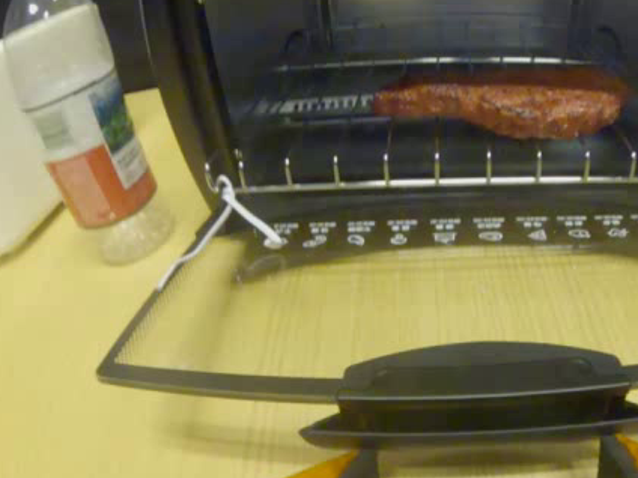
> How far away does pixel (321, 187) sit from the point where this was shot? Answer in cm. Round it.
26 centimetres
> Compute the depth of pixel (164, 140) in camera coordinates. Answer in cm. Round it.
45 centimetres
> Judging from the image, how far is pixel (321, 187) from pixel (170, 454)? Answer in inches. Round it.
7 inches
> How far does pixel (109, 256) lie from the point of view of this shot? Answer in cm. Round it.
30 centimetres
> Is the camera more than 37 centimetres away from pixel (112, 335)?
no
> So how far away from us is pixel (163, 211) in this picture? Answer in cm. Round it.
32 centimetres
